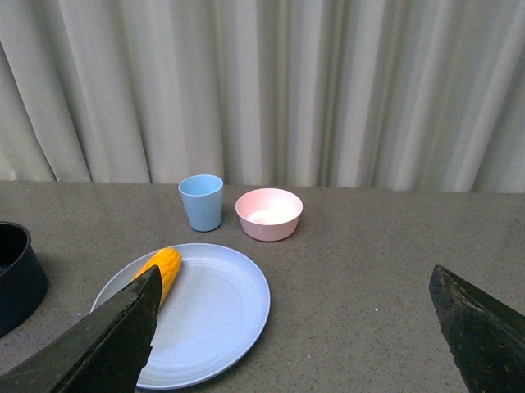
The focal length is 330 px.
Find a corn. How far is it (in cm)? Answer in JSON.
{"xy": [166, 258], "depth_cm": 46.5}
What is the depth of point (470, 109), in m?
0.638
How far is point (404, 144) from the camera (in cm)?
68.1
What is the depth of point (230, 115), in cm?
68.7
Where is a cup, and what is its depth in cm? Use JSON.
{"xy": [205, 200], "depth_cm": 54.9}
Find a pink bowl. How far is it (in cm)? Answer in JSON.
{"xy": [268, 212], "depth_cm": 63.5}
